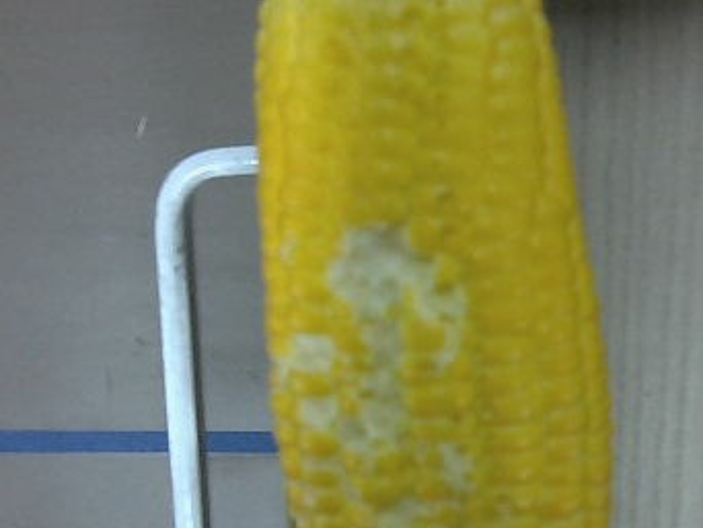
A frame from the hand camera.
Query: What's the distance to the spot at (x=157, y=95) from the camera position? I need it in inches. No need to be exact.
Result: Roughly 15 in.
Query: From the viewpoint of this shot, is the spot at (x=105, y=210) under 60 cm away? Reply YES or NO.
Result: YES
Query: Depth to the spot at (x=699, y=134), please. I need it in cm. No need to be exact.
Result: The camera is 27 cm from the spot at (x=699, y=134).
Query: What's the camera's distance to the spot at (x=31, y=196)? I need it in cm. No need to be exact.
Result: Looks like 39 cm.
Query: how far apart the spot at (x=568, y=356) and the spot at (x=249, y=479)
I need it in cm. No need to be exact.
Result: Roughly 31 cm.
